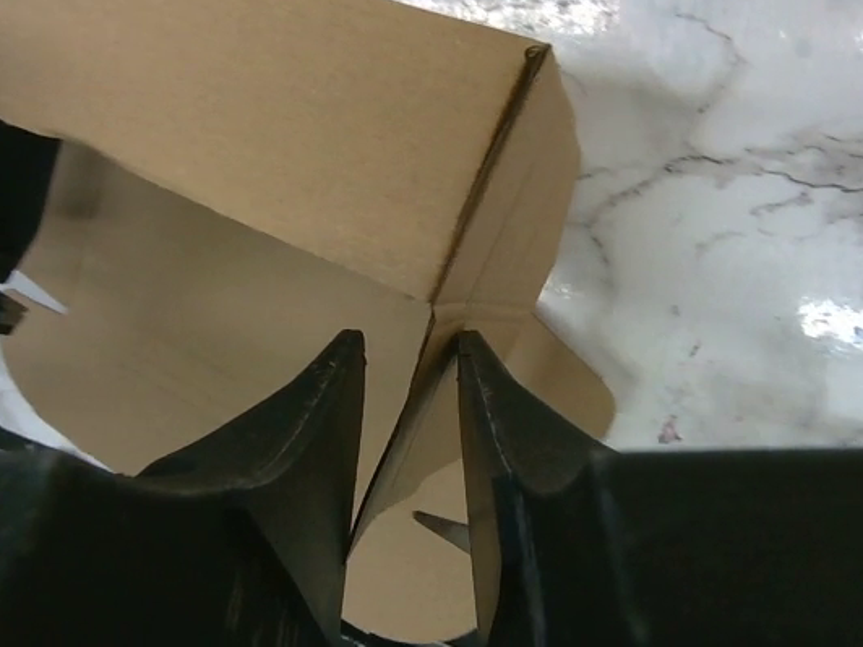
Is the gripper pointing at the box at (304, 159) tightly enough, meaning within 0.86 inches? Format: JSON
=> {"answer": false}
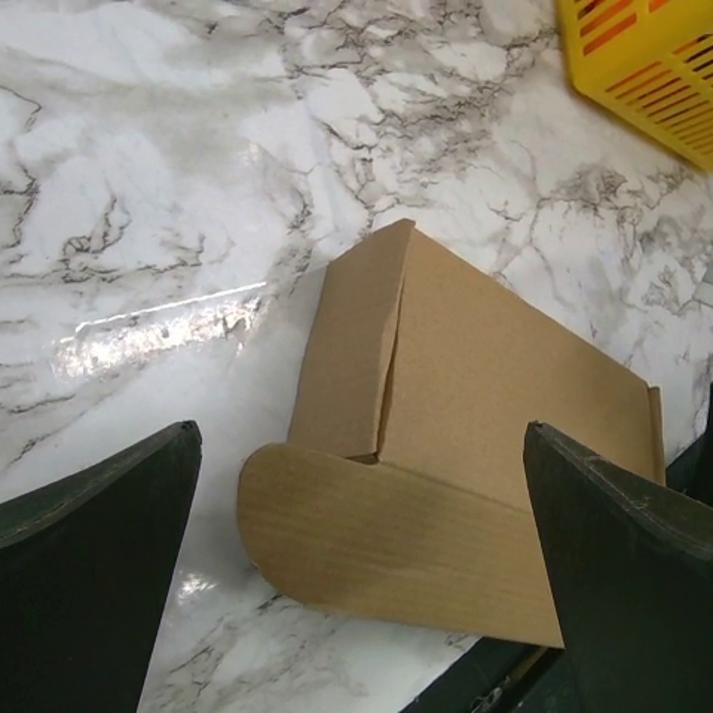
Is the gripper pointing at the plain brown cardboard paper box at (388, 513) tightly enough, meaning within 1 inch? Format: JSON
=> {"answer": false}
